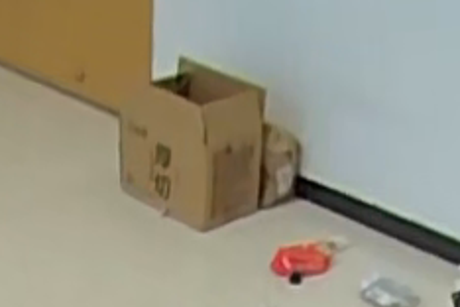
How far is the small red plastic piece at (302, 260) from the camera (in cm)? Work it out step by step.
Edge pixels: (270, 263), (333, 257)
True span ~ 11.1 cm
Span in pixels = sqrt((333 - 270)**2 + (263 - 257)**2) = 63 px
Focal length ~ 1120 px
Depth = focal length * true span / span in pixels = 1120 * 11.1 / 63 = 197.3 cm
